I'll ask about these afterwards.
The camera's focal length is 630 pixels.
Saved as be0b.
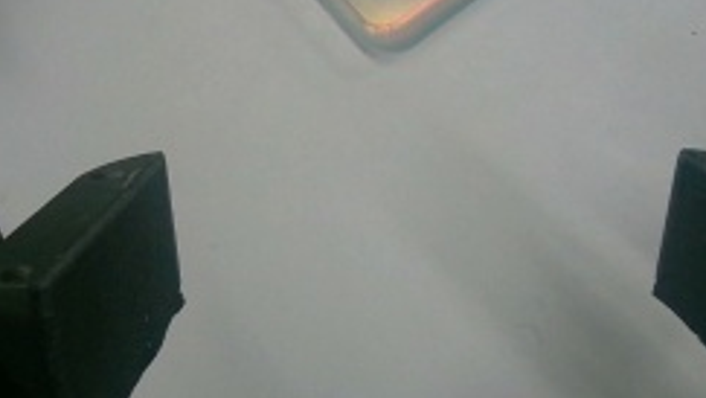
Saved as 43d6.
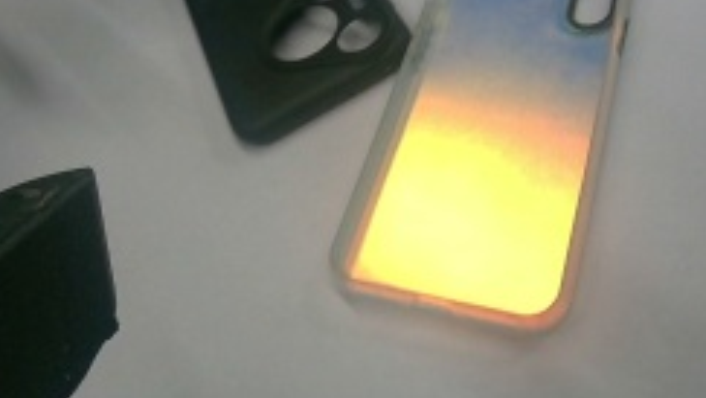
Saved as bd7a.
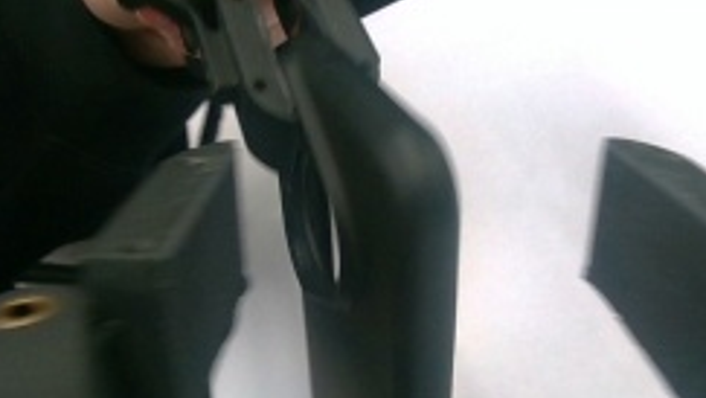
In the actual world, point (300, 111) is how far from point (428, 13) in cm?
39.8
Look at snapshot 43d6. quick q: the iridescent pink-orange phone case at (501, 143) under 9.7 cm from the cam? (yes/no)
No
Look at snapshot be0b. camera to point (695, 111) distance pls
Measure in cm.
14.9
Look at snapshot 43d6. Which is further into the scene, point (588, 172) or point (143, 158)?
point (143, 158)
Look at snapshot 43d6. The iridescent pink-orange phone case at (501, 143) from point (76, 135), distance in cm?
19.1
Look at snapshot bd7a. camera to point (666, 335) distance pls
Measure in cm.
8.8
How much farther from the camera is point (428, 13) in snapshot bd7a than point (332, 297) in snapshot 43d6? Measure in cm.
29.8
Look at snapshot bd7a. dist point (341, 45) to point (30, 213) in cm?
25.3
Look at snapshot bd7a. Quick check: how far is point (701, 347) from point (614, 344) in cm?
18.9
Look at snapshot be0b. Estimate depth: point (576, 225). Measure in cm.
14.8
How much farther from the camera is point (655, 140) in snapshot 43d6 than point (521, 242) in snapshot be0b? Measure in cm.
3.7
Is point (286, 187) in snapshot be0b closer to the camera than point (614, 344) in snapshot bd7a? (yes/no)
Yes
